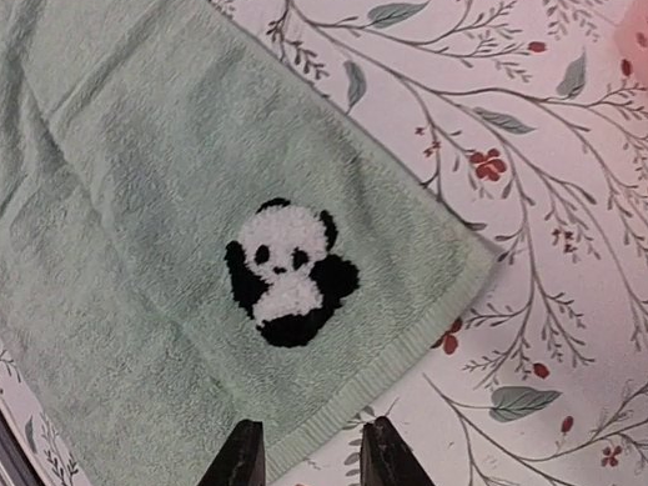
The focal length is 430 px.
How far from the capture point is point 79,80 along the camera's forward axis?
0.757 feet

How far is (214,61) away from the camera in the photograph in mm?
209

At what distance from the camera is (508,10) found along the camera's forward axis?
17.9 cm

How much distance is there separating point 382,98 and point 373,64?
0.061ft

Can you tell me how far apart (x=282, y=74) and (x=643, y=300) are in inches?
8.12

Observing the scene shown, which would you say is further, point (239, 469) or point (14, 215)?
point (14, 215)

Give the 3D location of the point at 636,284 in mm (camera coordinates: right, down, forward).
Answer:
(143, 21, 159)

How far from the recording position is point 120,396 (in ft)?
0.675

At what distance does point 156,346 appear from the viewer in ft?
0.667

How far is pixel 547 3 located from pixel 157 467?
0.322 m

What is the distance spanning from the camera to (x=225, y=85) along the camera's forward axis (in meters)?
0.207

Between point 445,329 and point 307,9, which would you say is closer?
point 445,329

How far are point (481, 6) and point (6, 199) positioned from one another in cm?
31.9

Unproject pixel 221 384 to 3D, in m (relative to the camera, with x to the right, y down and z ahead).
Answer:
(-0.049, 0.069, 0.195)

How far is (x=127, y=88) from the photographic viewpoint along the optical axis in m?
0.221

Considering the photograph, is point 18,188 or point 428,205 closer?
point 428,205

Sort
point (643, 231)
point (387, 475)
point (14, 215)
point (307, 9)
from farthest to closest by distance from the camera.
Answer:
point (14, 215)
point (307, 9)
point (643, 231)
point (387, 475)

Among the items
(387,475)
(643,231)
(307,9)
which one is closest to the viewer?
(387,475)

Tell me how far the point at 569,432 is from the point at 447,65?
181mm

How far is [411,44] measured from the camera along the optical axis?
0.619ft

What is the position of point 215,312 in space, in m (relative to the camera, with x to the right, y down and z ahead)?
(-0.052, 0.034, 0.198)

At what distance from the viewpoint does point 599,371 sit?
15.9 cm

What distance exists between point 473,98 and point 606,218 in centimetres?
8.3
